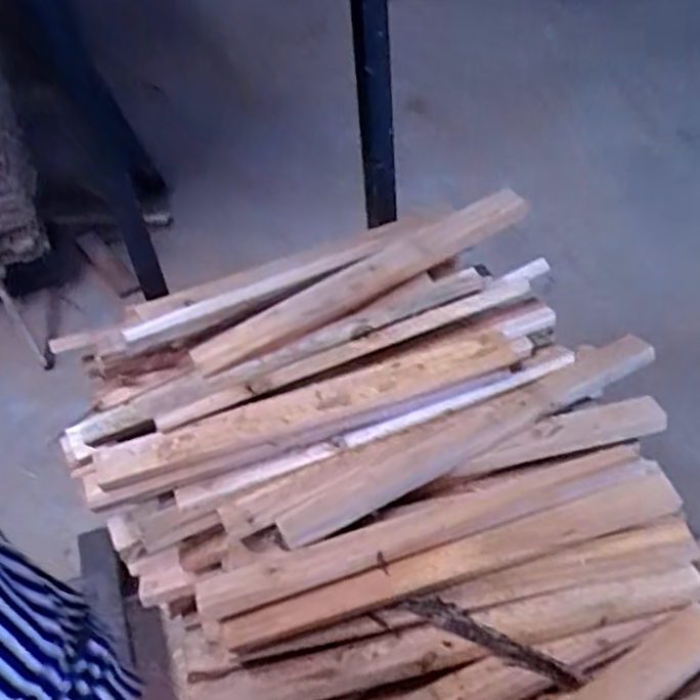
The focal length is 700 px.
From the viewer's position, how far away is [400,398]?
0.814 metres

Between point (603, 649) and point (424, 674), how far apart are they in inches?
6.88

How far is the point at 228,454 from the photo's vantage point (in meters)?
0.788

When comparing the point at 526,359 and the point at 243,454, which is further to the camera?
the point at 526,359

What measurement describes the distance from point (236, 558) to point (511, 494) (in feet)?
1.006

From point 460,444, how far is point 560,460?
11.2cm

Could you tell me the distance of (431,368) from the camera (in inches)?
32.20

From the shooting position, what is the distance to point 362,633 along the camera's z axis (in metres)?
0.711

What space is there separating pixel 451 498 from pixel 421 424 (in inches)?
3.72

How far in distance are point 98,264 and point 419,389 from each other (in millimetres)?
1725

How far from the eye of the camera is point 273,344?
89.4 centimetres

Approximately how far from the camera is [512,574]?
0.727 metres

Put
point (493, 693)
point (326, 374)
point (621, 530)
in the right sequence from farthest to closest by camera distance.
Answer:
point (326, 374) → point (621, 530) → point (493, 693)

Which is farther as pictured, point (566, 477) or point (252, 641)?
point (566, 477)

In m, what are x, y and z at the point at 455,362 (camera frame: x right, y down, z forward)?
(0.122, 0.015, 0.813)

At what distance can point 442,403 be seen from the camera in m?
0.826

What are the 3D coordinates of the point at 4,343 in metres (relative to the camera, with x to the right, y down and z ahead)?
(-0.944, -0.018, 1.922)

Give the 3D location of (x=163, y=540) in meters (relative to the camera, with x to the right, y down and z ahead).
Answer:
(-0.211, 0.215, 0.794)

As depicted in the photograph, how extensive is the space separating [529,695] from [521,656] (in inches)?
1.34

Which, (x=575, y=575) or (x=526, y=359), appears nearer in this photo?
(x=575, y=575)

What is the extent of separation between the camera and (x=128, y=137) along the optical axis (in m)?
2.743

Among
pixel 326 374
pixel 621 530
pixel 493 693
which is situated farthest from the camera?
pixel 326 374

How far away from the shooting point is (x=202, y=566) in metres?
0.788
